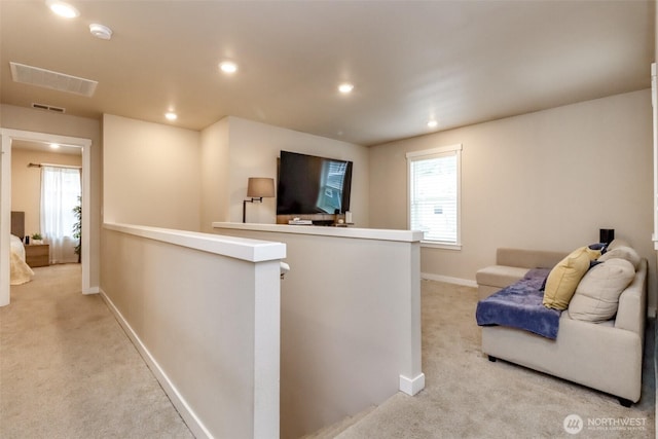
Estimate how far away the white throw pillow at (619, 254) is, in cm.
237.5
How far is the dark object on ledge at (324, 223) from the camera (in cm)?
531.2
